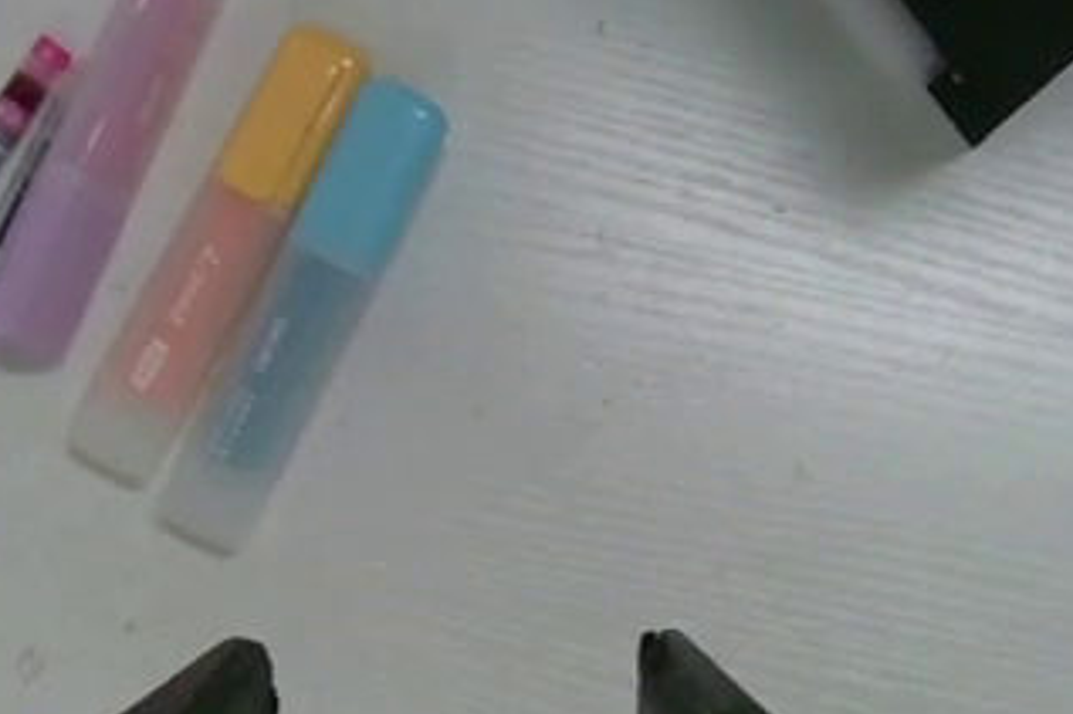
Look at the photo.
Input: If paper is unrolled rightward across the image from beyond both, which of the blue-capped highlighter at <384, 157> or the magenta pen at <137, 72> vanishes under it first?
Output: the magenta pen
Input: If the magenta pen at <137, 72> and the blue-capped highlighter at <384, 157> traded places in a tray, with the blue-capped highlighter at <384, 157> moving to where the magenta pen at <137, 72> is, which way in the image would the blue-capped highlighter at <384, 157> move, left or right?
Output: left
